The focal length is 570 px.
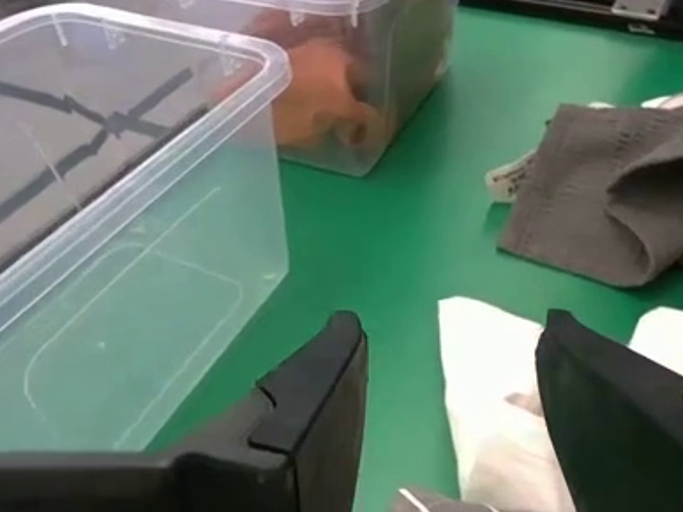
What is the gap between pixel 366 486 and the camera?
0.964 feet

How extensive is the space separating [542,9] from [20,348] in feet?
2.100

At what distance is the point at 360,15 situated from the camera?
1.170 ft

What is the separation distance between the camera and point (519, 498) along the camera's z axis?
0.217 m

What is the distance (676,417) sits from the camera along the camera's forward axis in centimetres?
6.2

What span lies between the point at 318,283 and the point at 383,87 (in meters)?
0.157

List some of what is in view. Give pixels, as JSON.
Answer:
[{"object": "white towel", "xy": [489, 387]}]

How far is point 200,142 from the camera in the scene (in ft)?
0.854

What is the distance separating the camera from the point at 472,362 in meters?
0.302

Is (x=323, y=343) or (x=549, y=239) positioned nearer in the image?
(x=323, y=343)

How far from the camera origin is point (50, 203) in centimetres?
39.7

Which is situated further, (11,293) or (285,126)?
(285,126)

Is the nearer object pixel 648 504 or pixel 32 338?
pixel 648 504

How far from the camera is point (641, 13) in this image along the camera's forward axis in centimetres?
59.3

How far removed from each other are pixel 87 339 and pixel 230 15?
24.3cm

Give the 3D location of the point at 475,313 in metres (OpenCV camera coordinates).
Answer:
(0.078, 0.033, 0.326)

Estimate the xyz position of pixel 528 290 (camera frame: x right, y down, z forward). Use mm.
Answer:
(124, 23, 368)

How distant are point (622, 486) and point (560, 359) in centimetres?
2.2
